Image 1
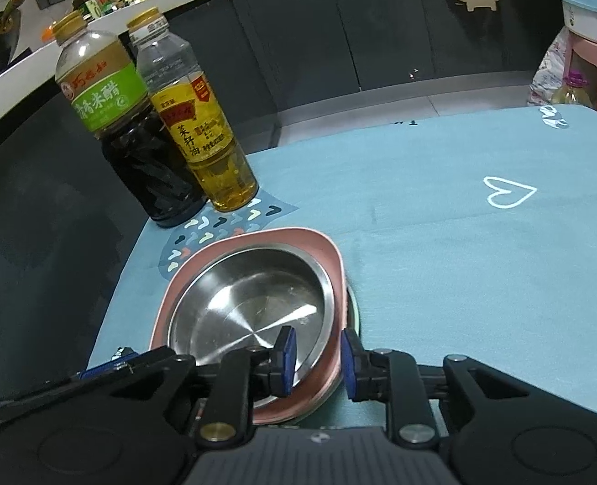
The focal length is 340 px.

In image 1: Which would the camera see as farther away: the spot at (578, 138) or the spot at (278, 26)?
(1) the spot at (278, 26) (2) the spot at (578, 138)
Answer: (1) the spot at (278, 26)
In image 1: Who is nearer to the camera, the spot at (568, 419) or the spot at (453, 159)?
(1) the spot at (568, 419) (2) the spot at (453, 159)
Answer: (1) the spot at (568, 419)
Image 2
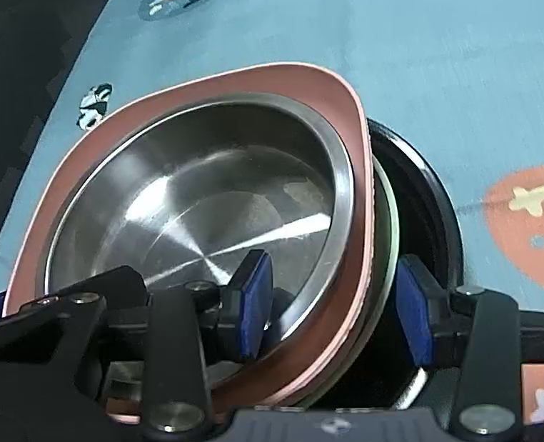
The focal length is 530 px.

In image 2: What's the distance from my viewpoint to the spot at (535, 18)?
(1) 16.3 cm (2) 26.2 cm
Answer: (2) 26.2 cm
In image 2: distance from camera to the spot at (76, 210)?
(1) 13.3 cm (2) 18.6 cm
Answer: (2) 18.6 cm
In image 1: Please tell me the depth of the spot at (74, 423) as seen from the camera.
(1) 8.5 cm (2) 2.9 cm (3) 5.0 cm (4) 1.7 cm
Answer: (3) 5.0 cm
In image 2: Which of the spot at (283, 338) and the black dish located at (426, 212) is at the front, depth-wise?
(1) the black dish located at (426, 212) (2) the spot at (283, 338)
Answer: (2) the spot at (283, 338)
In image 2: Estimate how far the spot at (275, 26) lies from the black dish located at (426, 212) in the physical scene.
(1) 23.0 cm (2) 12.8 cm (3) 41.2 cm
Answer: (1) 23.0 cm
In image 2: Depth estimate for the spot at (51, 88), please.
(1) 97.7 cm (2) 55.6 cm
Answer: (2) 55.6 cm
